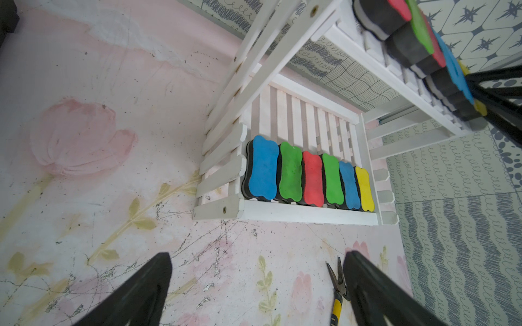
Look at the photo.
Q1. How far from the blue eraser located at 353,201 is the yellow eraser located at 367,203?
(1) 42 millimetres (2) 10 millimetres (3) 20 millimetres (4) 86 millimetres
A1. 1

